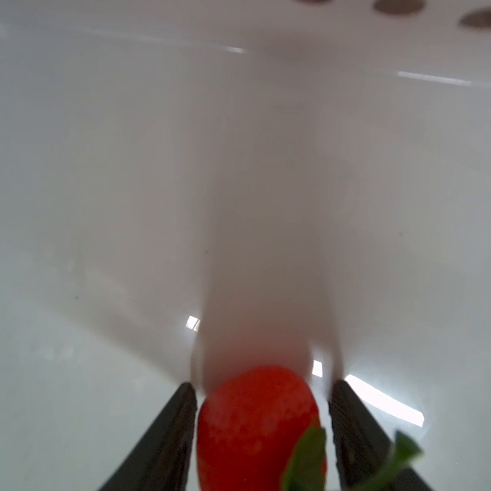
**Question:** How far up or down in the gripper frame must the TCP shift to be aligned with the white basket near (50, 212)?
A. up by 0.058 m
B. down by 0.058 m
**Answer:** A

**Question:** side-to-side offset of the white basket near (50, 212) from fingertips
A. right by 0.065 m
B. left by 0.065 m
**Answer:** B

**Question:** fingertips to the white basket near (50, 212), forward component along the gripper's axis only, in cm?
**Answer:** 1.6 cm.

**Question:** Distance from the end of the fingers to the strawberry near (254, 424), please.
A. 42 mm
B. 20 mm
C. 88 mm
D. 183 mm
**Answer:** B

